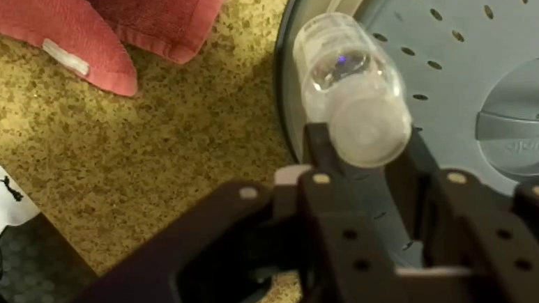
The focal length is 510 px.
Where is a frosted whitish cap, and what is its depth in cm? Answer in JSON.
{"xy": [372, 131], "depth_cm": 15.2}
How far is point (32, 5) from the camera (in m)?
0.263
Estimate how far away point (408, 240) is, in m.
0.269
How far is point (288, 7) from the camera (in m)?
0.310
